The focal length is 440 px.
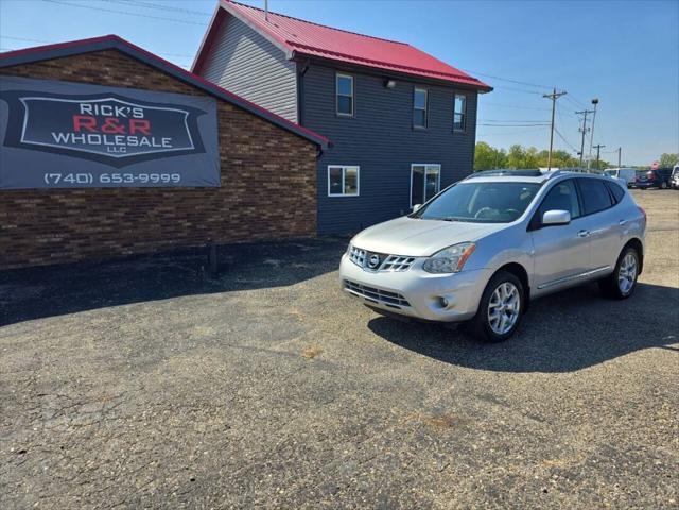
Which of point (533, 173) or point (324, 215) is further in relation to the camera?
point (324, 215)

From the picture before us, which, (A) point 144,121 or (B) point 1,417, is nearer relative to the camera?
(B) point 1,417

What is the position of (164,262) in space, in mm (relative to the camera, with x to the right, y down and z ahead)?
(-3384, 154, 8531)

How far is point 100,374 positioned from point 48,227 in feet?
18.7

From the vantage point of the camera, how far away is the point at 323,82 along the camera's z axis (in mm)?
14117

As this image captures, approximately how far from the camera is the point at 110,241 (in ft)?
29.4

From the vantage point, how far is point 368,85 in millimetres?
15219

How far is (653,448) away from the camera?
283cm

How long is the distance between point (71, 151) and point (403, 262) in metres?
7.32

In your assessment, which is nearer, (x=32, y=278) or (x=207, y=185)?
(x=32, y=278)

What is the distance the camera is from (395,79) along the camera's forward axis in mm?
15711

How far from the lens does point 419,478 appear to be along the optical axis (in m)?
2.55

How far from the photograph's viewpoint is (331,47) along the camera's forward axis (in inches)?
583

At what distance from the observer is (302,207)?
39.8 feet

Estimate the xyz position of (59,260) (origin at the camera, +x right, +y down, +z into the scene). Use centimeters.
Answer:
(-537, 11, 845)

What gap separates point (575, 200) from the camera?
5.52 metres

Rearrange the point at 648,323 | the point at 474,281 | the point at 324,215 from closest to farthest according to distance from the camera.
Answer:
the point at 474,281, the point at 648,323, the point at 324,215

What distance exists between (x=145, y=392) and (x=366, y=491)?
207 centimetres

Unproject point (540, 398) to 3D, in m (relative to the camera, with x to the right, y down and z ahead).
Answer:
(1.58, 1.13, 3.45)

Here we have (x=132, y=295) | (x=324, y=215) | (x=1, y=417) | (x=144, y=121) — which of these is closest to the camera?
(x=1, y=417)

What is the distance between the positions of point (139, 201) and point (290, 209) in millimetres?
3886

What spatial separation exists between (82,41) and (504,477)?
32.0 ft

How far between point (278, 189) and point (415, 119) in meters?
7.83
